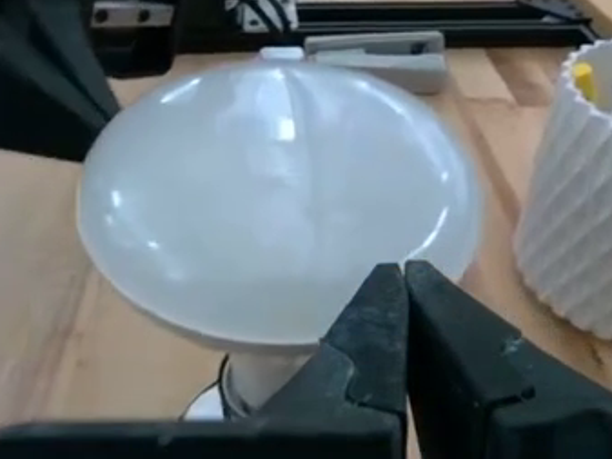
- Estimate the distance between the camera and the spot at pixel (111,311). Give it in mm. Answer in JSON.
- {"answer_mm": 324}
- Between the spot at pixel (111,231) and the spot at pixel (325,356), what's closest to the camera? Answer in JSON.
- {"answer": "spot at pixel (325,356)"}
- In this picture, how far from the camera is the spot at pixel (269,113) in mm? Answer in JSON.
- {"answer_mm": 147}
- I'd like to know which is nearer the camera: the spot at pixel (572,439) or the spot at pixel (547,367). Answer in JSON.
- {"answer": "spot at pixel (572,439)"}
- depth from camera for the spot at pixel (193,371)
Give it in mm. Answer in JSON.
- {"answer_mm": 296}
